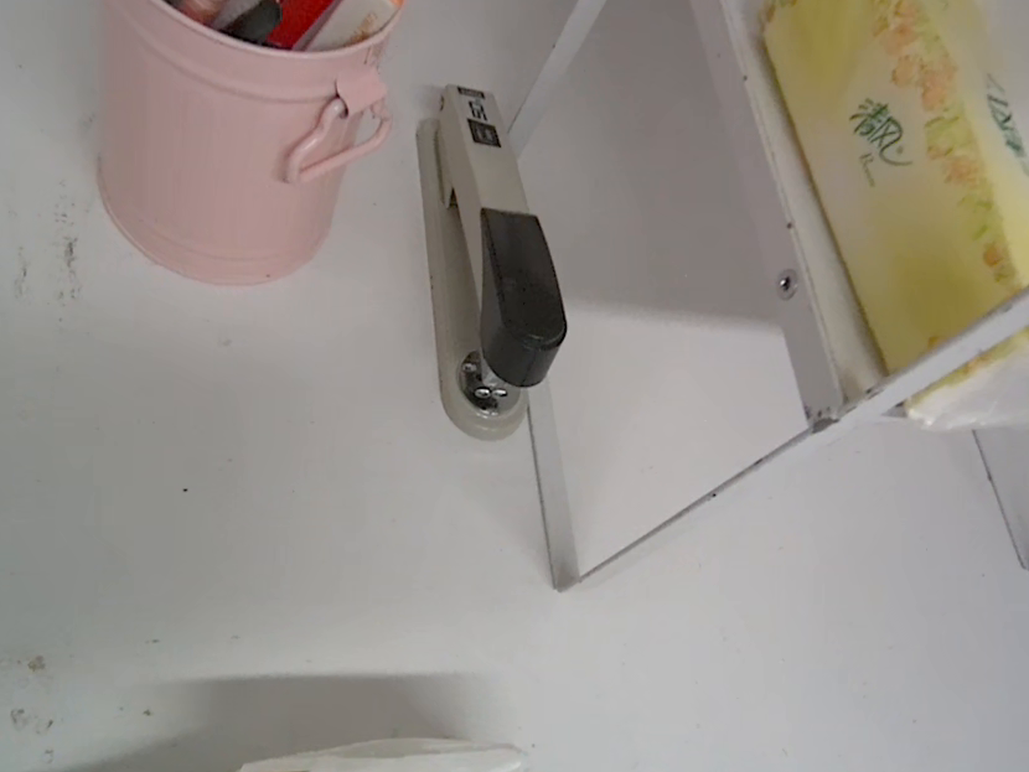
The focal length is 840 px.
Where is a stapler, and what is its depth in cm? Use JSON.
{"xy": [485, 242], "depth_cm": 32.6}
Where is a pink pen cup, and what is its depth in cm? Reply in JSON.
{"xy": [228, 123], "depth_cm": 26.0}
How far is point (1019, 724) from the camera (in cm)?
40.6
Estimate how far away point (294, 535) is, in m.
0.303
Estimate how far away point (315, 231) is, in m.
0.333
